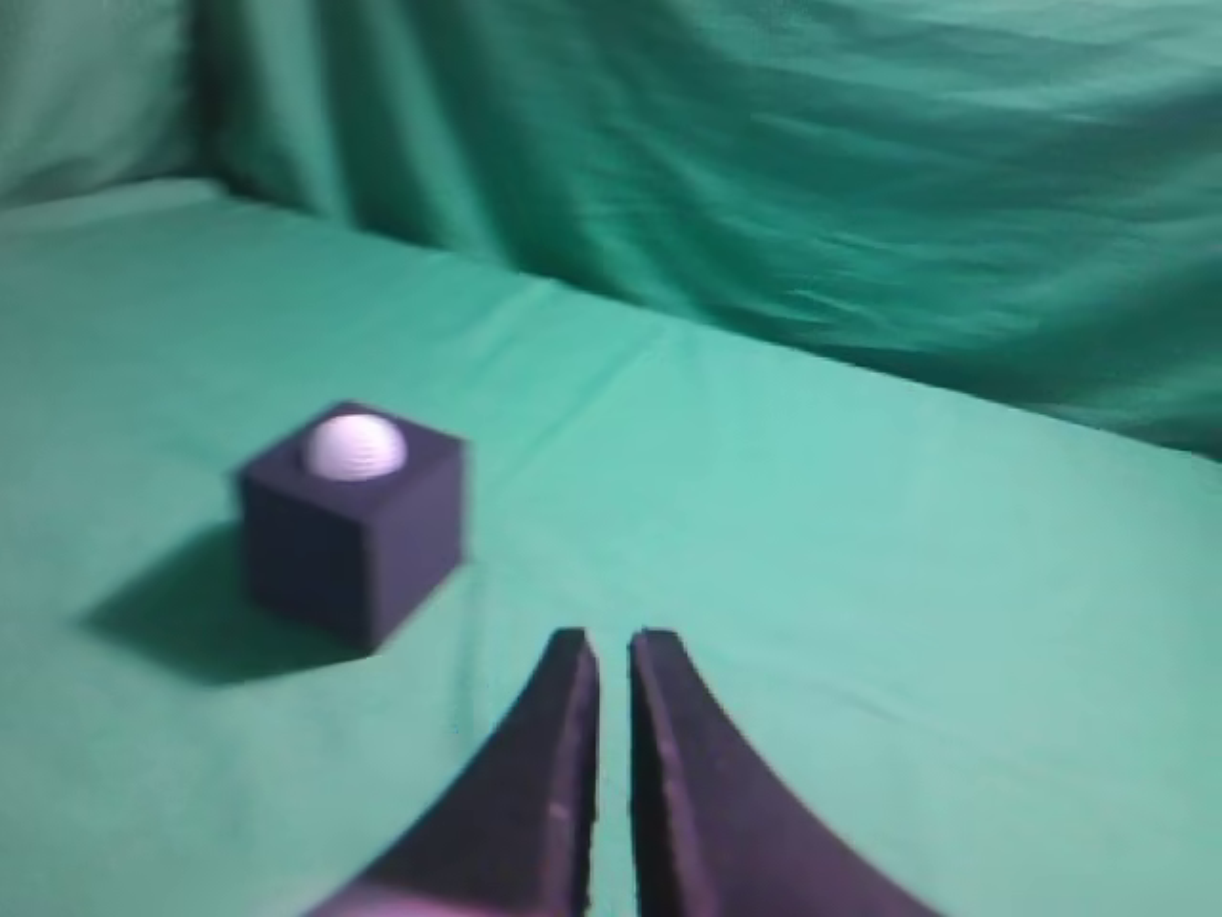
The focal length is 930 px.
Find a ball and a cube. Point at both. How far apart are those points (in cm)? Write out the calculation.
Ball: pixel (352, 446), depth ≈ 43.6 cm
Cube: pixel (356, 526), depth ≈ 41.3 cm
Difference across the image ≈ 3.6 cm
Depth difference = 43.6 − 41.3 = 2.3 cm
Distance = √(difference across the image² + depth difference²) = √(3.6² + 2.3²) = 4.3 cm
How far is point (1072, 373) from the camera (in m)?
0.73
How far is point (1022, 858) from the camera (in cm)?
38.5
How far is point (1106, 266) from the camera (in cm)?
68.5
